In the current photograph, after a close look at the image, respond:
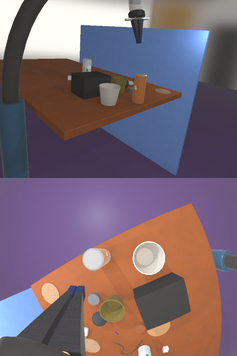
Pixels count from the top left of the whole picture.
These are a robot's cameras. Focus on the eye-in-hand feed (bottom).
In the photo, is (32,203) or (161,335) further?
(32,203)

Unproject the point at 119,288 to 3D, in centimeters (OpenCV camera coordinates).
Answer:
(0.3, 7.5, 41.5)

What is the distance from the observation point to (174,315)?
12.48 inches

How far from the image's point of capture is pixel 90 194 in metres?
1.038

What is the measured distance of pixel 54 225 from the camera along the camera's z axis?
3.610 ft

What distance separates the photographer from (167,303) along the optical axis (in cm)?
31.3

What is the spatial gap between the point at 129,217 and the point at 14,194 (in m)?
1.729

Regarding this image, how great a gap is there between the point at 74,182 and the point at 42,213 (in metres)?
0.507

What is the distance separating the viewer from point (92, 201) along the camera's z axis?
1.049 meters

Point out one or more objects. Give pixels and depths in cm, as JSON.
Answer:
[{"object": "can", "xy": [95, 258], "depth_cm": 27.0}, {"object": "cap", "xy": [94, 298], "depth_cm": 40.4}, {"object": "box", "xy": [162, 300], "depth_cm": 31.3}, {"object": "cylinder", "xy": [139, 327], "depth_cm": 40.7}, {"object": "ball", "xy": [98, 320], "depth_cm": 37.9}, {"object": "cup", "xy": [149, 258], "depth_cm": 39.1}]

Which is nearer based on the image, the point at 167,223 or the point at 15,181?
the point at 167,223

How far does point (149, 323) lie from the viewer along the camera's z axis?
0.324 meters

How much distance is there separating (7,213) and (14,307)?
1665 mm

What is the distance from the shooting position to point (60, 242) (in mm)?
1121

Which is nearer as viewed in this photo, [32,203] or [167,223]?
[167,223]

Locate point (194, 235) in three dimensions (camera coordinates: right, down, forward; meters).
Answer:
(0.284, -0.115, 0.373)

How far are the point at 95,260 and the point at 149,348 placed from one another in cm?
43.7

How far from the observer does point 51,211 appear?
108.1cm
